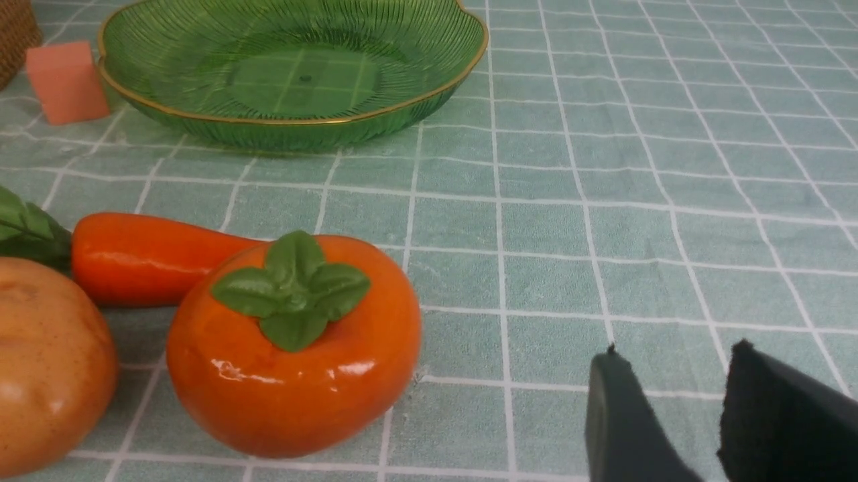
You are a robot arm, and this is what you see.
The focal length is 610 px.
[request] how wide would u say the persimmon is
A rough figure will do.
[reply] 3 inches.
